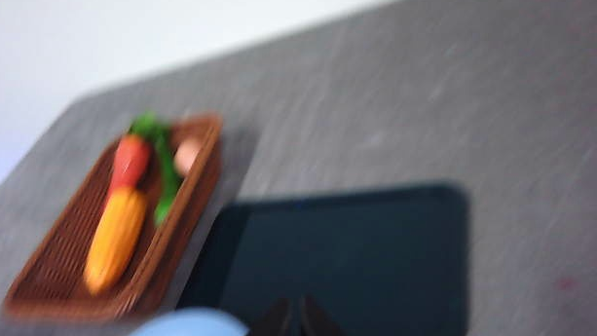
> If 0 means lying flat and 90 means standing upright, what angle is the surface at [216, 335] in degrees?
50 deg
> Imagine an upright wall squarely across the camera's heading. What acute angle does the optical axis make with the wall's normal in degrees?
37 deg
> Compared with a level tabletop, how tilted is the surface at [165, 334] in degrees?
59 deg
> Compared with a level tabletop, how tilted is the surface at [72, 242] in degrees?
72 deg
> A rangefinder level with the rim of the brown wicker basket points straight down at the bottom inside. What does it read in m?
0.053m
